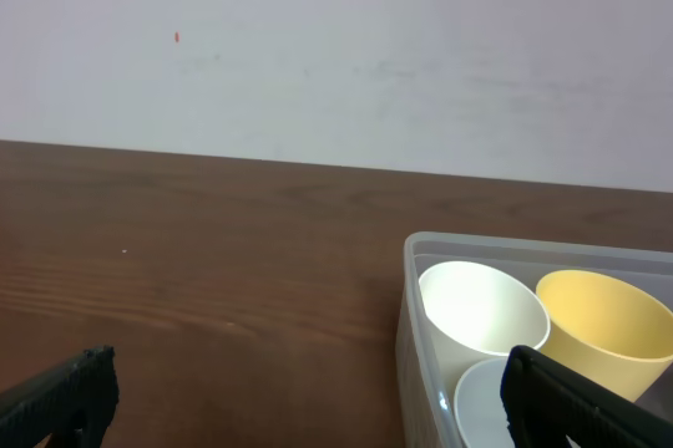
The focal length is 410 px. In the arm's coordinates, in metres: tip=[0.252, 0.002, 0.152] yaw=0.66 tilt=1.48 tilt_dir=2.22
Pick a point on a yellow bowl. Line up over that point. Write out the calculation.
Yellow bowl: at (618, 335)
Going straight down, the gripper lands: below the image
Offset right in the image ≈ 0.209 m
Offset up in the image ≈ 0.118 m
Image right, in the arm's axes = (cos(yaw), sin(yaw)) = (cos(0.66), sin(0.66)) = (0.790, 0.613)
Image up, in the arm's axes = (-sin(yaw), cos(yaw)) = (-0.613, 0.790)
Move = offset right · image right + offset up · image up = 0.209 · (0.790, 0.613) + 0.118 · (-0.613, 0.790) = (0.093, 0.221) m
Target = tip + move = (0.252, 0.002) + (0.093, 0.221) = (0.345, 0.223) m
Length of the move = √(0.093² + 0.221²) = 0.240 m
Lined up before the move (within 0.02 m)? 0.240 ≥ 0.02, so no
